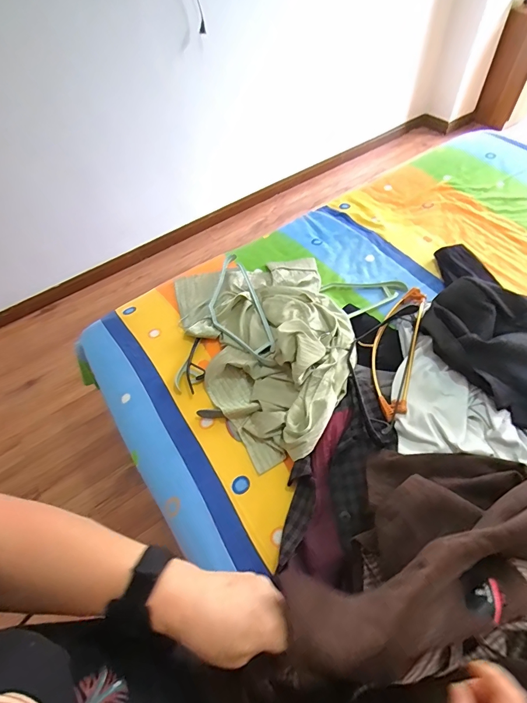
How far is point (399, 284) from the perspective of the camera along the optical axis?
1.01 m

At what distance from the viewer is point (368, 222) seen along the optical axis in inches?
45.27

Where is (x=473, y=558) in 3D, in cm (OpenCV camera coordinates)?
(24.8, 24.5, 43.1)

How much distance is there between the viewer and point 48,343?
66.19 inches

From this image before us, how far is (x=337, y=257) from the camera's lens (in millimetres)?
1079

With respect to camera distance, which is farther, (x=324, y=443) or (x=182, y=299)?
(x=182, y=299)

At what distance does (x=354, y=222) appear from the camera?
1.15m

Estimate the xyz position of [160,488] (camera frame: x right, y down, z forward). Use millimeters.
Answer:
(-222, 296, 785)

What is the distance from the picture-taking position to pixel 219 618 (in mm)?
288

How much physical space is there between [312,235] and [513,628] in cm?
100.2

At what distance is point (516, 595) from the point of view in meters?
0.42

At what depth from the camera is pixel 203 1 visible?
4.750 ft

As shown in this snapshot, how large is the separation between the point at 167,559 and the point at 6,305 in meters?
1.74

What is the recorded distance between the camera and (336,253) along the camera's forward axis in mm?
1095

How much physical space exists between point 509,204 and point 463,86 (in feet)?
5.31

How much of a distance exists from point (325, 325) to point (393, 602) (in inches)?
24.20

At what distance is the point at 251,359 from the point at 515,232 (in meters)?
0.89

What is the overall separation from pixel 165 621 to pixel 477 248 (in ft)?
3.88

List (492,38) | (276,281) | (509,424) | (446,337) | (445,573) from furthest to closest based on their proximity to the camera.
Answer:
(492,38)
(276,281)
(446,337)
(509,424)
(445,573)

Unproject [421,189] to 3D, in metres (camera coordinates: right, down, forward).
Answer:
(0.536, -0.548, 1.234)

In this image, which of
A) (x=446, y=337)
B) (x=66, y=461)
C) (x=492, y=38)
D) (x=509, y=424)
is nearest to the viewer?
(x=509, y=424)

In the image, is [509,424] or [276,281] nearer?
[509,424]

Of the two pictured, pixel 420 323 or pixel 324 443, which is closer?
pixel 324 443
